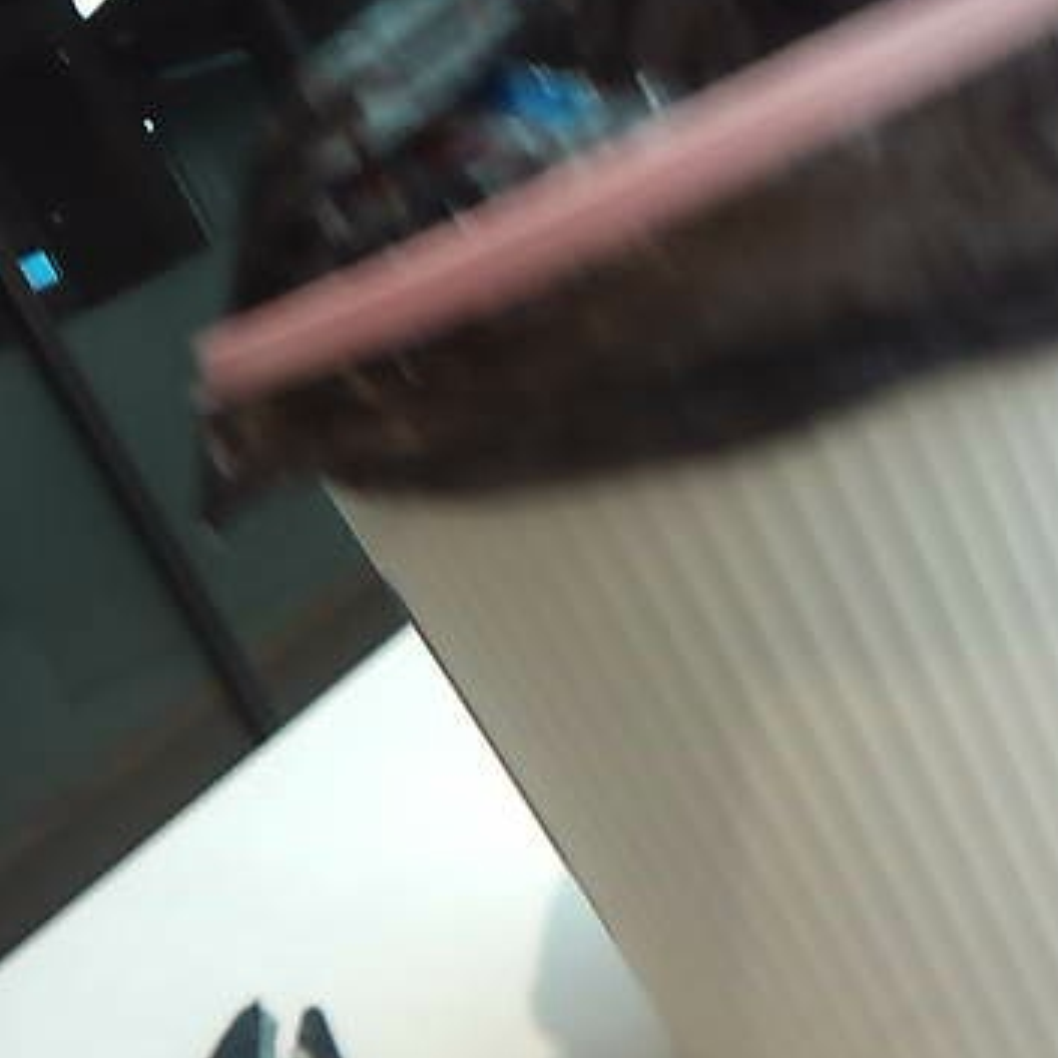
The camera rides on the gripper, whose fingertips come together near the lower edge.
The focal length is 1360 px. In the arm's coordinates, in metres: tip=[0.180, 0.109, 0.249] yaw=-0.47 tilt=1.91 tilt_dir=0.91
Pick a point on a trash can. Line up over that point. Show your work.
Trash can: pixel (891, 755)
Going straight down, the gripper lands: below the image
Offset right in the image ≈ 0.073 m
Offset up in the image ≈ 0.192 m
Image right, in the arm's axes = (cos(yaw), sin(yaw)) = (cos(-0.47), sin(-0.47)) = (0.892, -0.453)
Image up, in the arm's axes = (-sin(yaw), cos(yaw)) = (0.453, 0.892)
Move = offset right × image right + offset up × image up = 0.073 × (0.892, -0.453) + 0.192 × (0.453, 0.892) = (0.152, 0.138) m
Goal = tip + move = (0.180, 0.109) + (0.152, 0.138) = (0.332, 0.247) m
Distance to move = √(0.152² + 0.138²) = 0.205 m
Lined up to begin with (within 0.02 m)? 0.205 ≥ 0.02, so no
